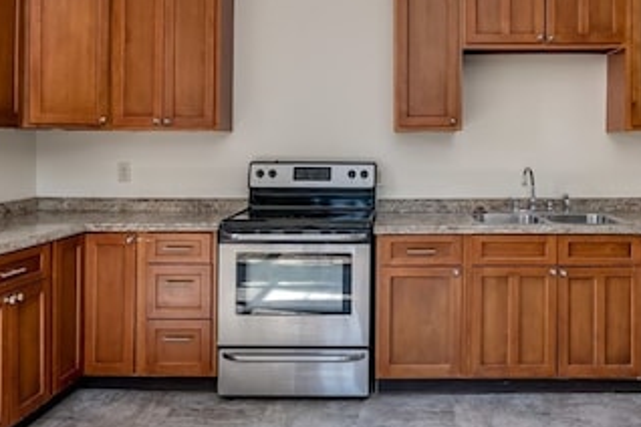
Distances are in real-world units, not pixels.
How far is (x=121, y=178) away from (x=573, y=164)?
2.84 metres

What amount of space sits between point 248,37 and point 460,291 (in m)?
2.02

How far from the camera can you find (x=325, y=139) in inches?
164

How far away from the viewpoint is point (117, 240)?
148 inches

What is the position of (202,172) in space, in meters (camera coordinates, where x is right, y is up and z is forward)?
(-0.74, 0.27, 4.29)

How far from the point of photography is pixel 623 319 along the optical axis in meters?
3.52

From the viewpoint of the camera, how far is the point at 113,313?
3807 millimetres

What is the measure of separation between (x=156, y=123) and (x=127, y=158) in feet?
1.75

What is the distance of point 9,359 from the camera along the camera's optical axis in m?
3.16

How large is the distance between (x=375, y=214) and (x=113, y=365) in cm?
166

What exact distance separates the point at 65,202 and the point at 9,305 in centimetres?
132

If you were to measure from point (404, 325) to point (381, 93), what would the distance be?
4.68ft

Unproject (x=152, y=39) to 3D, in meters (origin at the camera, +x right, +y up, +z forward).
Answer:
(-0.96, 1.01, 3.82)

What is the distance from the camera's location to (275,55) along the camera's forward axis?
4151mm

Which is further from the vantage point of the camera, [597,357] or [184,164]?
[184,164]

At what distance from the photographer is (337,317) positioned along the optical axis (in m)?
3.59

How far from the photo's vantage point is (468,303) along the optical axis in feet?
11.8

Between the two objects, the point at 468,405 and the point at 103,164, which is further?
the point at 103,164

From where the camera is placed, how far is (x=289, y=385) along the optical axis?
3.63 meters

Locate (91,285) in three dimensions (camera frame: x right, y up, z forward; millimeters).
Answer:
(-1225, -368, 3802)

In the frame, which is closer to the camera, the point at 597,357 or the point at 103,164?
the point at 597,357
